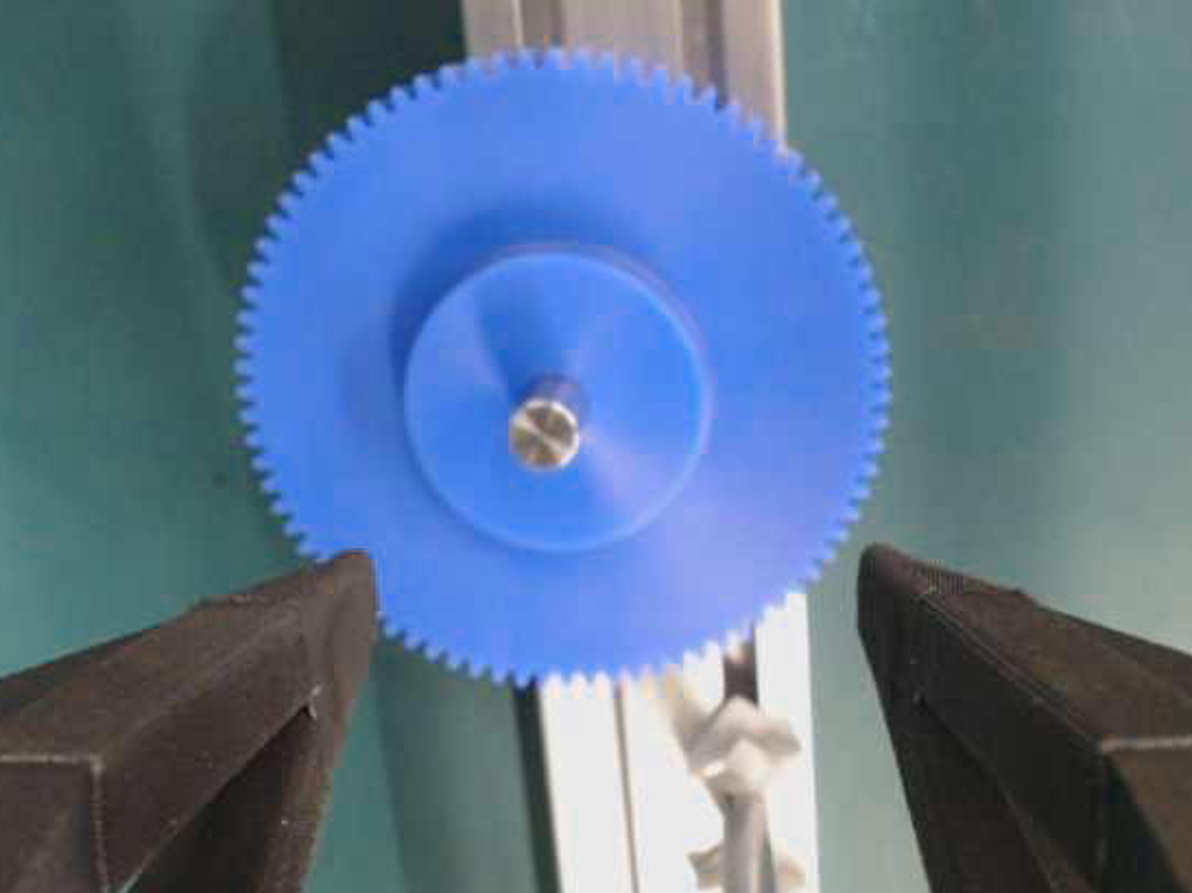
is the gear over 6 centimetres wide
yes
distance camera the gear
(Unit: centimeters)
24.0
